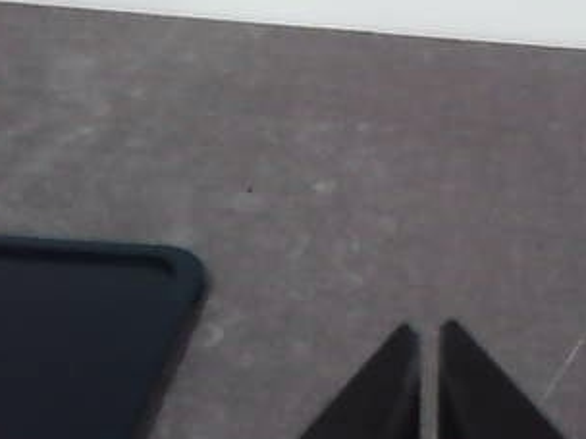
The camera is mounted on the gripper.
### From the camera, how far is the spot at pixel <344, 239> in millimeters?
443 mm.

### From the camera, how far is the spot at pixel <213, 128> in millimeters?
553 mm.

### From the camera, how far is the spot at pixel <334, 129> in millimeters?
553 mm.

### From the camera, how far is the spot at pixel <583, 362> in millimeters?
359 mm.

### From the camera, how far is the spot at pixel <559, 162> in millimeters?
517 mm.

### From the camera, how far is the spot at pixel <268, 378> in millimeters?
354 mm.

